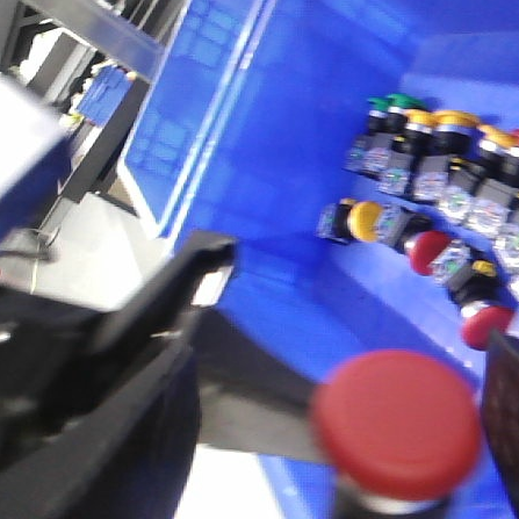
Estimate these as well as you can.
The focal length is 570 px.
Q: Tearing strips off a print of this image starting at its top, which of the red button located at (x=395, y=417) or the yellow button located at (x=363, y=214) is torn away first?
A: the yellow button
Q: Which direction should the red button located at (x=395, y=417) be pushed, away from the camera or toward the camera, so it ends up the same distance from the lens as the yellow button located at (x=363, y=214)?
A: away from the camera
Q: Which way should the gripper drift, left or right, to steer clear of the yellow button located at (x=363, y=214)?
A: left
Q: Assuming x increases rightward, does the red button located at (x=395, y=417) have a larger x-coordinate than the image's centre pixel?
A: yes
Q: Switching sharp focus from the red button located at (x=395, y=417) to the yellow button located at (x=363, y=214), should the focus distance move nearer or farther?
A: farther
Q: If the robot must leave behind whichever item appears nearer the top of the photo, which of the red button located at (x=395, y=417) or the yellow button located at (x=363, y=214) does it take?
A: the red button
